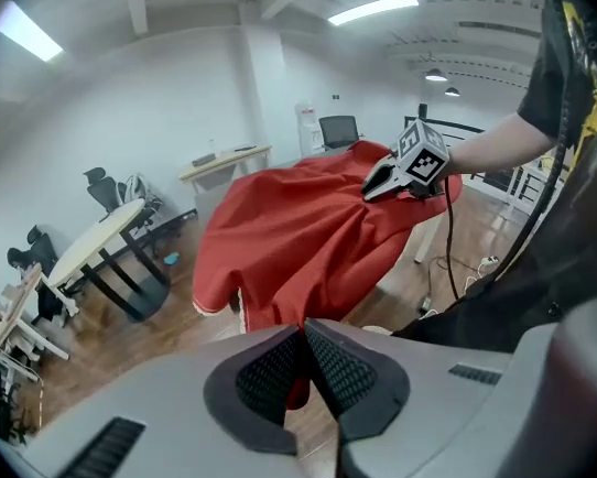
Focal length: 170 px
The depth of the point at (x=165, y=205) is 2.07 m.
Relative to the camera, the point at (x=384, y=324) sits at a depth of 0.87 m.
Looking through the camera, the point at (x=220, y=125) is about 2.01 m away.
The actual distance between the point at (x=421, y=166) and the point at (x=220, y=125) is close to 2.71 m.
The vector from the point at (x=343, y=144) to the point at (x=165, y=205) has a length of 2.61 m.
